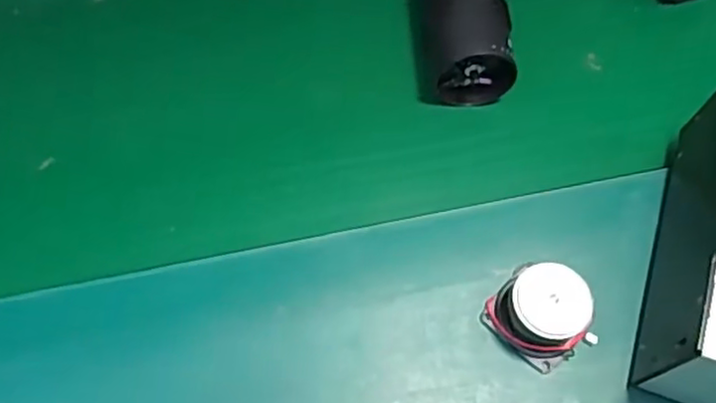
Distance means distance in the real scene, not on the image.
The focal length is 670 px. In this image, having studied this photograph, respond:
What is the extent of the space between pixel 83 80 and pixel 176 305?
205 mm

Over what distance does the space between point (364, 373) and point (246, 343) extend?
0.069 metres

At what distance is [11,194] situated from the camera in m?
0.462

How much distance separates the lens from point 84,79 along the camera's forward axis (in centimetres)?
48.6

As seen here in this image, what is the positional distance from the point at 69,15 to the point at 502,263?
36.3 centimetres

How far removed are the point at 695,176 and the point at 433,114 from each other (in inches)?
6.73

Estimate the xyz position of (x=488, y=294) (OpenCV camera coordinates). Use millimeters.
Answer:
(78, 57, 403)

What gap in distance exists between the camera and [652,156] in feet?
1.490

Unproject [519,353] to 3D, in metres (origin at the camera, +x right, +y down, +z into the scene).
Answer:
(0.093, 0.089, 0.386)

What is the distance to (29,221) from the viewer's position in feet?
1.507

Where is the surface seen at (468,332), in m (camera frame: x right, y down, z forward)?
(0.065, 0.078, 0.393)

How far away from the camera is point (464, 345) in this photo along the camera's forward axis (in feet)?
1.279

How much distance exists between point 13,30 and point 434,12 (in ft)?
0.999

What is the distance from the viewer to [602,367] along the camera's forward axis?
389 millimetres

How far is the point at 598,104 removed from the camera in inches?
18.78

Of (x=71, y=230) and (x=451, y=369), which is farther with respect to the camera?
(x=71, y=230)

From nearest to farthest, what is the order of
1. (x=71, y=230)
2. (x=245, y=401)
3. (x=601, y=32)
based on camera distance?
1. (x=245, y=401)
2. (x=71, y=230)
3. (x=601, y=32)

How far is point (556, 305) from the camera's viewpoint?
1.212 feet

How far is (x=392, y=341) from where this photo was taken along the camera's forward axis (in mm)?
384

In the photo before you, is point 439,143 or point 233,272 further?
point 439,143

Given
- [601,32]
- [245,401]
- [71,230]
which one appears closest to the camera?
[245,401]

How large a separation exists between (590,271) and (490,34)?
0.164m
